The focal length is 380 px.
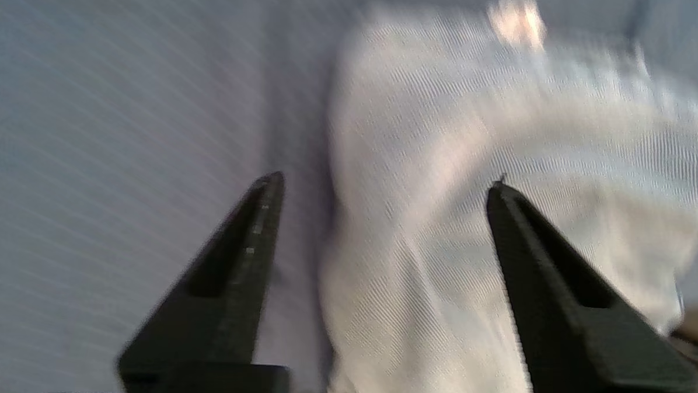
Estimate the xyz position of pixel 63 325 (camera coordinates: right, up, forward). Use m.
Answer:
(-0.125, -0.057, 0.167)

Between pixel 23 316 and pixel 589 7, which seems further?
pixel 589 7

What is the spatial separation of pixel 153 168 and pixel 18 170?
0.048m

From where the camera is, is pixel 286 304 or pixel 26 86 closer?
pixel 26 86

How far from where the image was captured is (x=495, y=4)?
0.221 meters

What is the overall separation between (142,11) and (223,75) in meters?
0.038

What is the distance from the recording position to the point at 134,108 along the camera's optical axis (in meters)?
0.159

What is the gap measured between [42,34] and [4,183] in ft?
0.197

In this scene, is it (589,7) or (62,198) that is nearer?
(62,198)

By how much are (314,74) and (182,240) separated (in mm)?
100

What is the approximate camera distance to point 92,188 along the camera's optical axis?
0.159 meters

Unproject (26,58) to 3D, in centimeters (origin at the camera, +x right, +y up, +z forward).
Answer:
(-12.2, 5.2, 14.5)

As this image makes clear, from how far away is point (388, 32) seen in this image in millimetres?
189

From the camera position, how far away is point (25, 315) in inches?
6.39

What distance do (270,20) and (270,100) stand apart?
3.5 centimetres

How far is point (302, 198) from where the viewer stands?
197 mm

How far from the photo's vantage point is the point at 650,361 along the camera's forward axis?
0.211 ft

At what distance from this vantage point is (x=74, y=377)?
0.570 feet

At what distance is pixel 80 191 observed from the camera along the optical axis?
0.518 ft

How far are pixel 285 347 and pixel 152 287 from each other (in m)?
0.081

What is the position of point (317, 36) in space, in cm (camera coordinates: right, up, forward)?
(-1.5, 7.7, 18.3)
